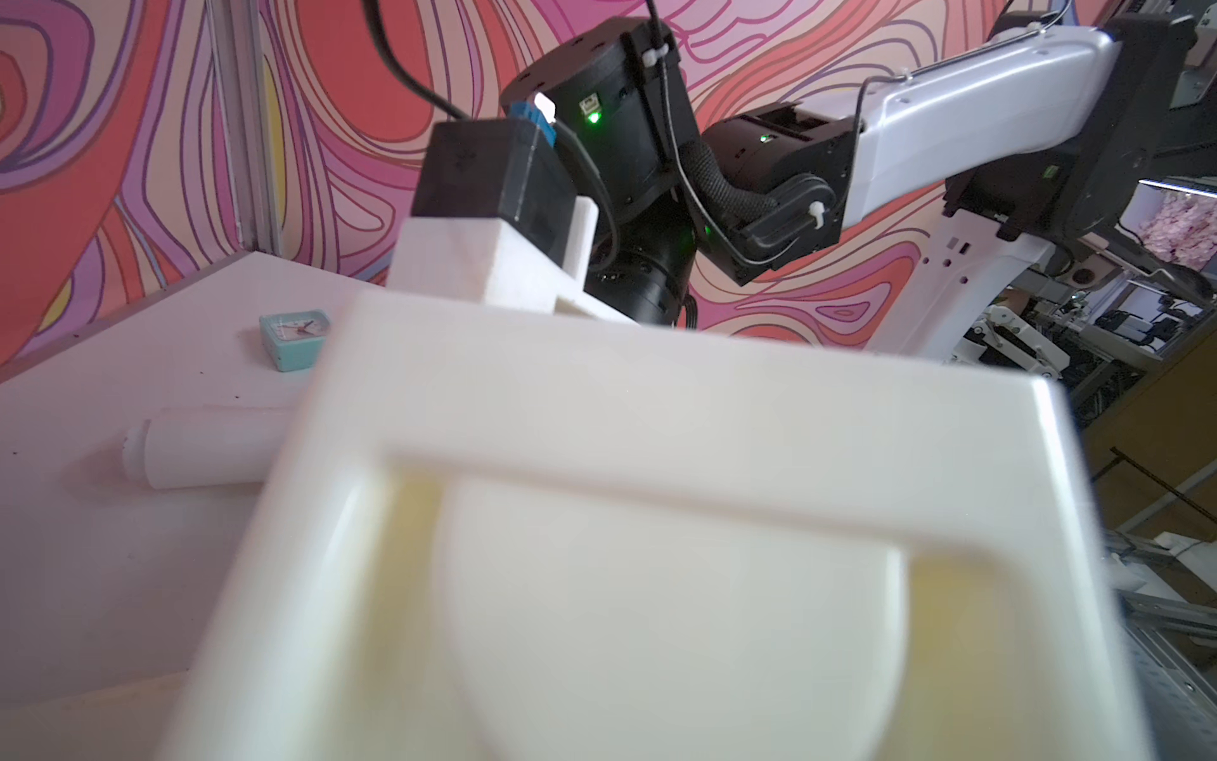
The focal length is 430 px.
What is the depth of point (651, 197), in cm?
20.8
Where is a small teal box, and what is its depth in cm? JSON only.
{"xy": [293, 334], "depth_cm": 44.1}
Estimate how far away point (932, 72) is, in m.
0.254
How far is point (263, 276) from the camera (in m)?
0.550
